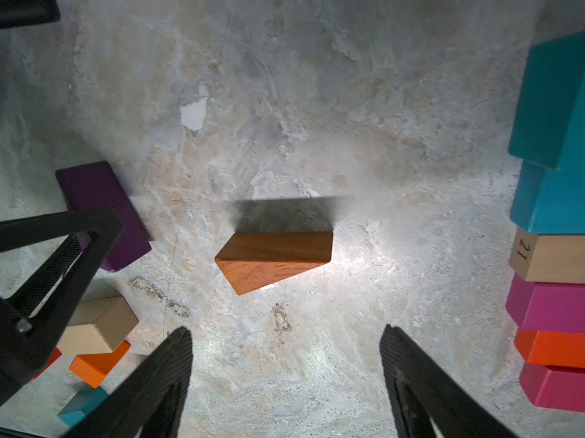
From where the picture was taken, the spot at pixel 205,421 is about 0.234 metres away.
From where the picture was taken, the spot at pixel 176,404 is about 0.083 metres away.
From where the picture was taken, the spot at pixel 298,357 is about 0.187 metres away.
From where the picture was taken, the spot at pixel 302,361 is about 0.188 metres away.
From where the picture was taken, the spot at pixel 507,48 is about 0.105 metres away.
